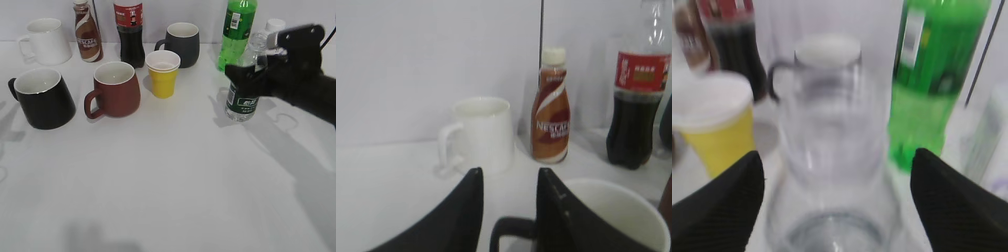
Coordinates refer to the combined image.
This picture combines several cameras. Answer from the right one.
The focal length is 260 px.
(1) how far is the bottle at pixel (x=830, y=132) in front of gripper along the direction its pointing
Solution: That'd be 0.173 meters.
